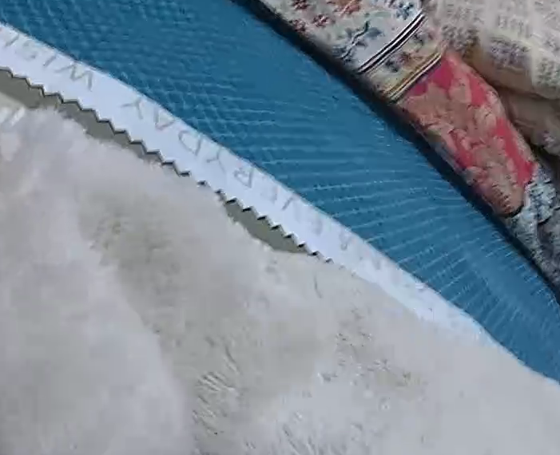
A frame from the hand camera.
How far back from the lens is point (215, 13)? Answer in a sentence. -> It's 407 mm away.
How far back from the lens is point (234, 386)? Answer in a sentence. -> It's 132 mm away.
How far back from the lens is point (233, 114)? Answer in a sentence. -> It's 308 mm away.
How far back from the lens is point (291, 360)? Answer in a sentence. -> It's 148 mm away.
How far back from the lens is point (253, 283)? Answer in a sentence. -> It's 157 mm away.
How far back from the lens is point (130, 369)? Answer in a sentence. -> It's 117 mm away.
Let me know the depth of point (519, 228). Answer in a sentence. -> Its depth is about 630 mm.
